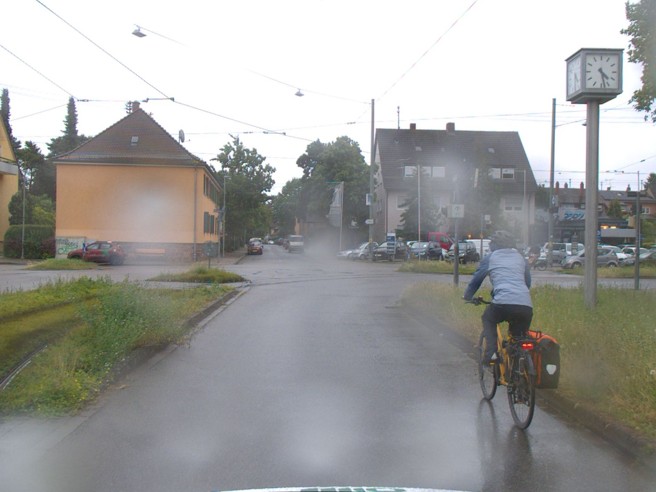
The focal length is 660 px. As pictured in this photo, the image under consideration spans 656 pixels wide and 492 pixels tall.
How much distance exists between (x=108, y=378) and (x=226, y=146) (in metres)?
69.2

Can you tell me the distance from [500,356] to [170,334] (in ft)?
14.8

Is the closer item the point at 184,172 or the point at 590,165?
the point at 590,165

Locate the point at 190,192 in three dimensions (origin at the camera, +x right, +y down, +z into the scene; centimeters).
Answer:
(-995, -368, 4774)

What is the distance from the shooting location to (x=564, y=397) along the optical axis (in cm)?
546

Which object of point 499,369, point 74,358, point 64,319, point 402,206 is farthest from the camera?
point 402,206

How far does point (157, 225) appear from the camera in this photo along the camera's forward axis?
4754 centimetres

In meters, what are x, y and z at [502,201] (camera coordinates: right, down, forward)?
(18.36, -4.44, 69.91)

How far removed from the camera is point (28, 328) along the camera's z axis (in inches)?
415

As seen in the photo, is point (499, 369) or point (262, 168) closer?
point (499, 369)

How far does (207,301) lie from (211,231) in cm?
4111

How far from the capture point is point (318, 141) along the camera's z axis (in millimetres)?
71854

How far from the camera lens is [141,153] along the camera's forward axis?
48.0 metres

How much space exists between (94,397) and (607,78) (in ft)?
33.9

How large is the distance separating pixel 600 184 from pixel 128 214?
3996cm

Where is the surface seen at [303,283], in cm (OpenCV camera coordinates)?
(-92, 133, 2474)

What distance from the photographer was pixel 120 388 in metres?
6.75

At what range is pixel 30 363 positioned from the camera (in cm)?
761

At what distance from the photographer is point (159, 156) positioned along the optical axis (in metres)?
48.0

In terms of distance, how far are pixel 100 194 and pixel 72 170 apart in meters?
2.55

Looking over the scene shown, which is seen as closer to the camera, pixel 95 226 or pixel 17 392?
pixel 17 392

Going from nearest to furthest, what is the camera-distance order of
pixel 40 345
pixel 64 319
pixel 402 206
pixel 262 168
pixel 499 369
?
pixel 499 369 < pixel 40 345 < pixel 64 319 < pixel 402 206 < pixel 262 168

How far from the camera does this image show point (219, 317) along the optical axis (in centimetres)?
1313
